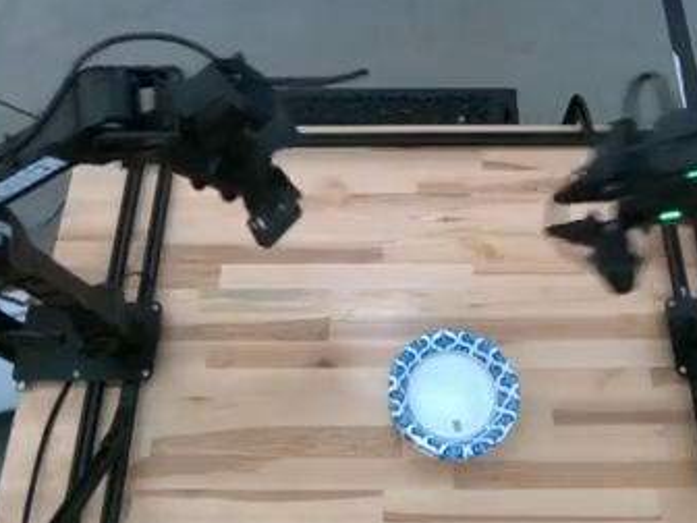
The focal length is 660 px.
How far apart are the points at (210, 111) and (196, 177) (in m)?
0.093
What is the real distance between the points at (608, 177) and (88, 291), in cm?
66.8
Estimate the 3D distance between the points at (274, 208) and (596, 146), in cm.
31.6
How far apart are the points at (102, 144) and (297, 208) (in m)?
0.185
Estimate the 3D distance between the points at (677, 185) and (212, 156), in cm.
43.7
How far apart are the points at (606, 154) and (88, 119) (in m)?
0.448
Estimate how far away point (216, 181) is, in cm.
65.6
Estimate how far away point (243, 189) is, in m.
0.682
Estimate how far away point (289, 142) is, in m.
0.673
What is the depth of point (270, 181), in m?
0.680
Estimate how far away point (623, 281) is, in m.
0.624
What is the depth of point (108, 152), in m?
0.559
